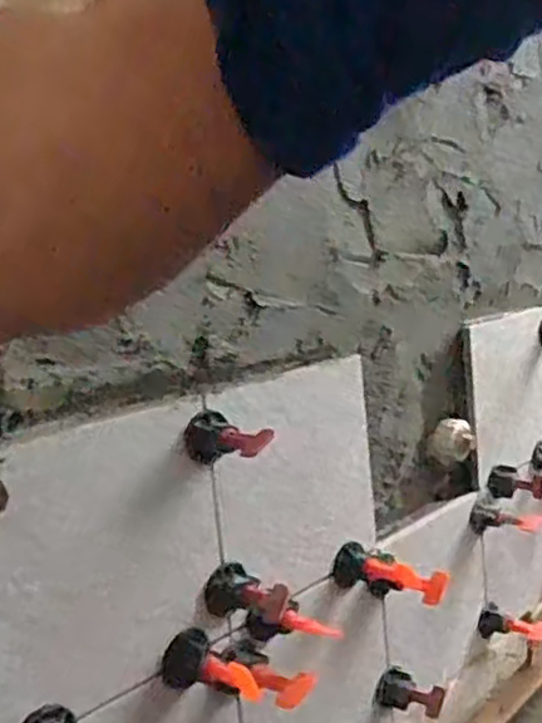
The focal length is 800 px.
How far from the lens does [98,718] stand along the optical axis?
1.444 ft

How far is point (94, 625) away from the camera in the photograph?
445 millimetres

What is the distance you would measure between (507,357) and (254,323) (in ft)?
1.108

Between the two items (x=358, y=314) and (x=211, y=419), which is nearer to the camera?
(x=211, y=419)

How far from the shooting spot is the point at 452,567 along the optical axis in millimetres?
704

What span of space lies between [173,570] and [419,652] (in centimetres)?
29.7

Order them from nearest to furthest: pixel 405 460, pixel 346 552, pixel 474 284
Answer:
1. pixel 346 552
2. pixel 405 460
3. pixel 474 284

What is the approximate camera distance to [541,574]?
0.820m

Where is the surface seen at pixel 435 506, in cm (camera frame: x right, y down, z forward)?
(14.4, 12.5, 68.2)

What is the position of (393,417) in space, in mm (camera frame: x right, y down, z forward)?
(100, 45, 642)

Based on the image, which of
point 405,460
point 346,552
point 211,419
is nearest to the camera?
point 211,419

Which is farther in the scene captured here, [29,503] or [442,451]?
[442,451]

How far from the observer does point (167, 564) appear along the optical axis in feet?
1.568

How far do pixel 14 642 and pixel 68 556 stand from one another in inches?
1.82

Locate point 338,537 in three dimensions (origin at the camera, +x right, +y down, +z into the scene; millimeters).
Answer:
(50, 126, 572)

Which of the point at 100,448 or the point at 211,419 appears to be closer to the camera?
the point at 100,448

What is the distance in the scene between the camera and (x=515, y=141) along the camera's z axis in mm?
794

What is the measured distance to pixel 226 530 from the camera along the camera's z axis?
50.2 cm

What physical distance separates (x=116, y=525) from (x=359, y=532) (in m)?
0.213

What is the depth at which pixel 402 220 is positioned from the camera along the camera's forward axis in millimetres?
647

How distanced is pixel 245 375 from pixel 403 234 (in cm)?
21.0

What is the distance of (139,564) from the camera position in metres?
0.465

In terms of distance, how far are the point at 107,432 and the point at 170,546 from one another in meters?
0.086
